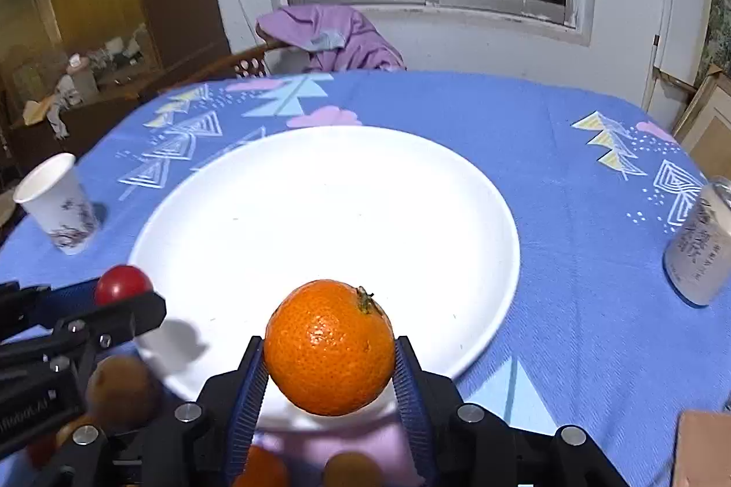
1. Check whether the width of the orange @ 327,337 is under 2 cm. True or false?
False
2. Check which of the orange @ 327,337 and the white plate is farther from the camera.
It's the white plate.
